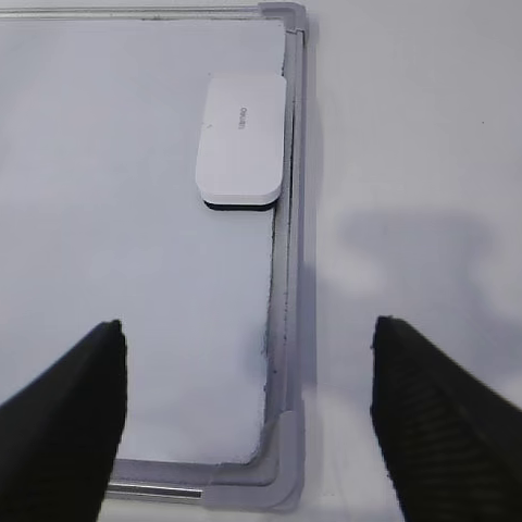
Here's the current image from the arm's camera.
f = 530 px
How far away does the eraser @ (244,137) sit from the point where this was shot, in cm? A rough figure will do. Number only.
39

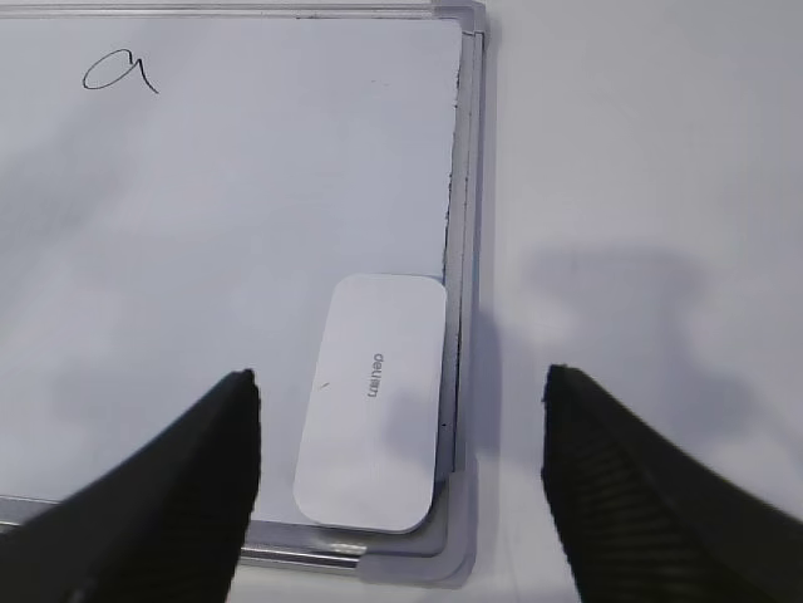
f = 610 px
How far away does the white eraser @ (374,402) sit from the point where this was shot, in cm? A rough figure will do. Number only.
29

